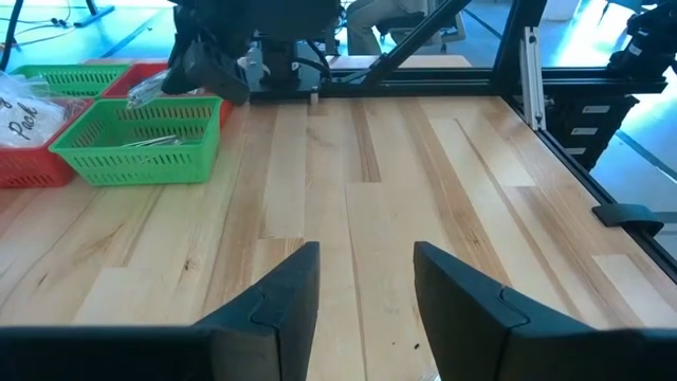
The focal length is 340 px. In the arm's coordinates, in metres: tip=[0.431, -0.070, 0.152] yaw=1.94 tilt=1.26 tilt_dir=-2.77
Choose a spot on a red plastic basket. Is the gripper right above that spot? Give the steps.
Red plastic basket: pixel (34, 168)
Where the gripper would land: below the image
Offset right in the image ~ -0.332 m
Offset up in the image ~ 0.221 m
Image right, in the arm's axes = (cos(yaw), sin(yaw)) = (cos(1.94), sin(1.94)) = (-0.361, 0.933)
Image up, in the arm's axes = (-sin(yaw), cos(yaw)) = (-0.933, -0.361)
Move = offset right * image right + offset up * image up = -0.332 * (-0.361, 0.933) + 0.221 * (-0.933, -0.361) = (-0.086, -0.390) m
Target = tip + move = (0.431, -0.070) + (-0.086, -0.390) = (0.345, -0.460) m
Distance to move = sqrt((-0.086)**2 + (-0.390)**2) = 0.399 m
Lined up (within 0.02 m)? 0.399 >= 0.02, so no
